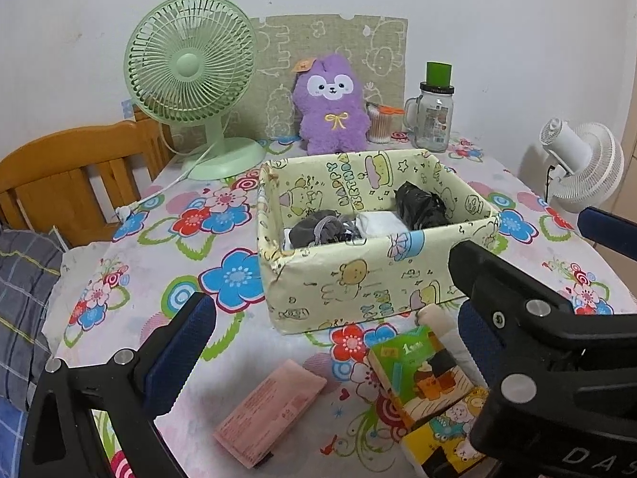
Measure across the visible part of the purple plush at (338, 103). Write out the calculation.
True size ≈ 13.1 cm
Edge pixels: (299, 111), (364, 99)
Size in the image = √((364 − 299)² + (111 − 99)²) = 66 px
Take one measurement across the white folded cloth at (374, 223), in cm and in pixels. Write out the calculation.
True size ≈ 5.4 cm
Edge pixels: (355, 225), (403, 222)
Size in the image = √((403 − 355)² + (225 − 222)²) = 48 px
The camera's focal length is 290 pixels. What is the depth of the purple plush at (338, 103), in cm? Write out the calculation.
Distance from the camera = focal length × true size / size in the image = 290 × 13.1 / 66 = 57.6 cm
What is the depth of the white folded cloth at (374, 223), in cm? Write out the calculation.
Distance from the camera = focal length × true size / size in the image = 290 × 5.4 / 48 = 32.6 cm
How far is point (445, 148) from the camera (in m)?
0.577
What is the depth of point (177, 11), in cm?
30.2
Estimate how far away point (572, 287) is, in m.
0.257
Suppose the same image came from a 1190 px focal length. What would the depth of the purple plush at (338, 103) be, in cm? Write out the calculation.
Distance from the camera = focal length × true size / size in the image = 1190 × 13.1 / 66 = 236.2 cm
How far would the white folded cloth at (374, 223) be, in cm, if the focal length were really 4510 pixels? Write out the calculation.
Distance from the camera = focal length × true size / size in the image = 4510 × 5.4 / 48 = 507.4 cm
